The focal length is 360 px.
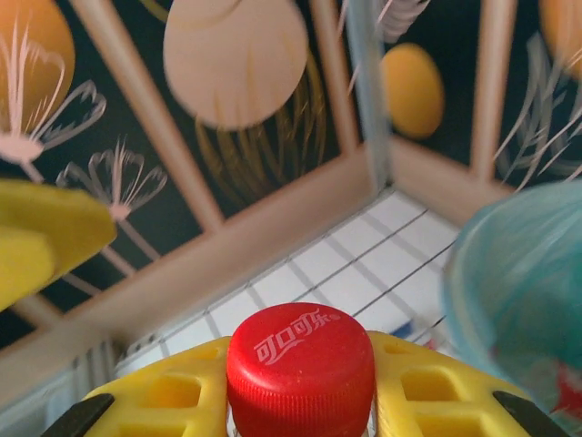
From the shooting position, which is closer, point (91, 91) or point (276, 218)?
point (91, 91)

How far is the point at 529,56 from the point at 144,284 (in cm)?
74.3

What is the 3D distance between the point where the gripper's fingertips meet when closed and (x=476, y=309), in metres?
0.24

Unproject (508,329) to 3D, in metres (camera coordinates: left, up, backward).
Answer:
(-0.250, -0.122, -0.407)

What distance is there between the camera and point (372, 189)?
92.4cm

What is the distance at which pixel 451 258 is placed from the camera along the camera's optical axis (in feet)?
1.03

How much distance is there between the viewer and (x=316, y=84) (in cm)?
70.0

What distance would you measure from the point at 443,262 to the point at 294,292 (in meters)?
0.29

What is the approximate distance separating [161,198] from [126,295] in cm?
22.0

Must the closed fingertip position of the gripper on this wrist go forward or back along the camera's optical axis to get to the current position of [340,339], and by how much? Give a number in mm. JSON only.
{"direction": "back", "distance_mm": 19}

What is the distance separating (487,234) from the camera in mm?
329

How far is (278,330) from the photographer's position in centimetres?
7.7

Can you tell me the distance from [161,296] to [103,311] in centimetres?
11.3

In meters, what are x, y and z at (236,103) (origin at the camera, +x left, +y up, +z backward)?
(0.096, 0.212, -0.641)

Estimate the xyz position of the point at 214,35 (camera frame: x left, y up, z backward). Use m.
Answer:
(0.122, 0.298, -0.568)

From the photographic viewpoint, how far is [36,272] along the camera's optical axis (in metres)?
0.11

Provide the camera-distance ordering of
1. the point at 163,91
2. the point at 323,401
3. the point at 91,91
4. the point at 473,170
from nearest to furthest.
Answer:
the point at 323,401, the point at 91,91, the point at 163,91, the point at 473,170

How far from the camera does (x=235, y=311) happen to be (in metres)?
0.71

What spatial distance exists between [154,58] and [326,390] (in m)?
0.59

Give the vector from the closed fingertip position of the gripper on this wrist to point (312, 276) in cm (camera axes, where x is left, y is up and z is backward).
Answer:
(-4.1, -7.4, -63.1)

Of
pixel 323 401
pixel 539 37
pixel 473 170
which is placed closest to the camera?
pixel 323 401

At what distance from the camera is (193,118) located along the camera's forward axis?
2.022ft

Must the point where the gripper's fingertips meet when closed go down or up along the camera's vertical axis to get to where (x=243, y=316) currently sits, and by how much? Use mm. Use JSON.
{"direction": "down", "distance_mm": 148}

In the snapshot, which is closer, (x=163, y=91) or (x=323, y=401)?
(x=323, y=401)

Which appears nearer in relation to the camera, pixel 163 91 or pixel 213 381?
pixel 213 381

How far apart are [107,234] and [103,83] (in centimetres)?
45.9

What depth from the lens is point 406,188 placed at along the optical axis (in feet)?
2.79
